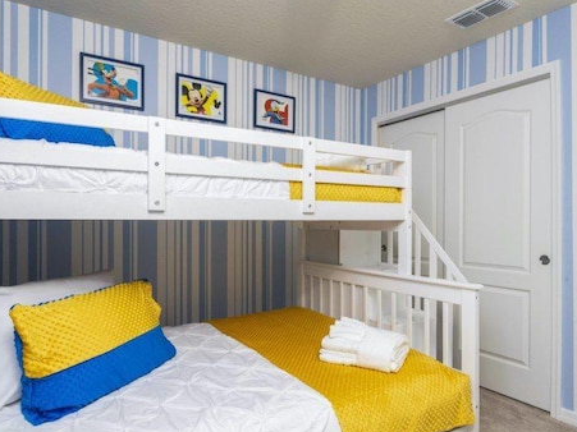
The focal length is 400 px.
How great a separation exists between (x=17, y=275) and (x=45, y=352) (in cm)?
145

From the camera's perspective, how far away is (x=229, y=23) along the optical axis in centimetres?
245

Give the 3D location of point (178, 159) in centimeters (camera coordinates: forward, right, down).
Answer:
(143, -39, -20)

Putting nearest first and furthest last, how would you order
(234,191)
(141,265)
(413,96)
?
1. (234,191)
2. (141,265)
3. (413,96)

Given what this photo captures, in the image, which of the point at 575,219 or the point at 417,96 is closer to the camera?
the point at 575,219

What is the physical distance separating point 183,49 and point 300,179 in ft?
5.44

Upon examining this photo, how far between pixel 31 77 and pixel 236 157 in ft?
4.34

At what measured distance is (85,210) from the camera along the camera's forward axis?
1294mm

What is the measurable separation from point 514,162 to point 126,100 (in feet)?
8.15

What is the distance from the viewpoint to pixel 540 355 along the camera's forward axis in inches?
93.3

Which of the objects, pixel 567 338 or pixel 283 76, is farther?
pixel 283 76

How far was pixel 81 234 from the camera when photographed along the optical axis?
249 centimetres

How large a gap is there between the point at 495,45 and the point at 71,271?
118 inches

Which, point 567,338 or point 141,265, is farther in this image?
point 141,265

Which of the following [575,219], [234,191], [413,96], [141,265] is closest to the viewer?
[234,191]

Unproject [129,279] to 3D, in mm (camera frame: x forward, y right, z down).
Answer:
(2631, -1030, 410)

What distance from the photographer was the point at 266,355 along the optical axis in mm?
1705

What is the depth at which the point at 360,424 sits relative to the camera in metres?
1.30

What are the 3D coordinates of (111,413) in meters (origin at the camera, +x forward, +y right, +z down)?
(1.18, -0.51, 0.57)

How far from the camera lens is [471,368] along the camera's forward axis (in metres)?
1.67

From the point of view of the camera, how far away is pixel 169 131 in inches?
57.0

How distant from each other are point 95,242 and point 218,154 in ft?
3.31

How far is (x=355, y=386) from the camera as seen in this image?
4.70 feet
